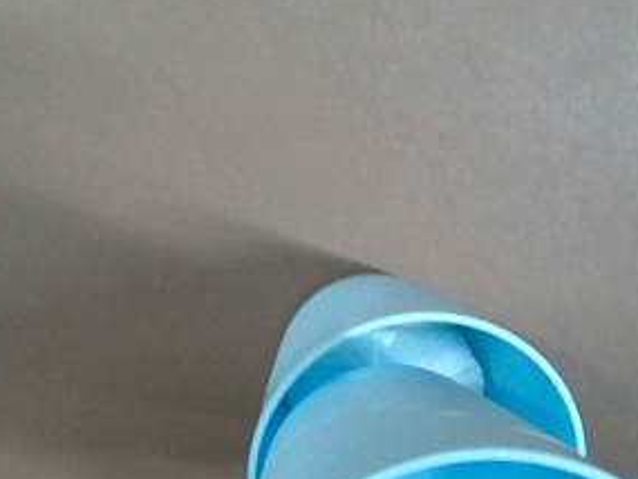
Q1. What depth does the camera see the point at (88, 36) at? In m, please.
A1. About 0.245 metres

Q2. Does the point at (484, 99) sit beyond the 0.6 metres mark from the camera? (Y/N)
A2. N

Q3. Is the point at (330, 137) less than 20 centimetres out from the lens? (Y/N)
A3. N

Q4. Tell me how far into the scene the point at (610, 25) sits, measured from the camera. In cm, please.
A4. About 25.5 centimetres

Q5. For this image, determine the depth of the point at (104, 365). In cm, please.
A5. About 26.3 centimetres

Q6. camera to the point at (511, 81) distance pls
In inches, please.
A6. About 10.1 inches

